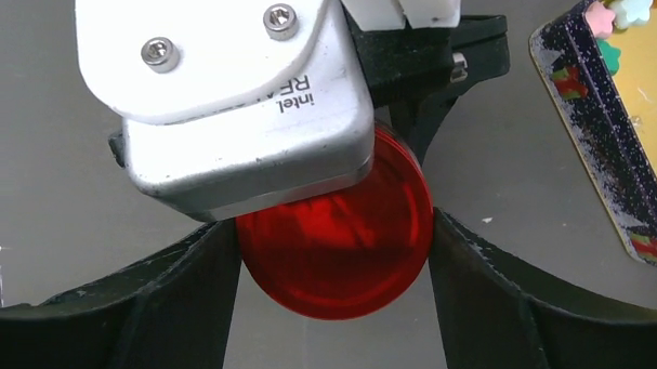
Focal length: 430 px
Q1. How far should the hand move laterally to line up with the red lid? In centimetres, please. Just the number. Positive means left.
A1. -0.1

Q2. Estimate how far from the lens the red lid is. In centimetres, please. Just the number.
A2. 13.5

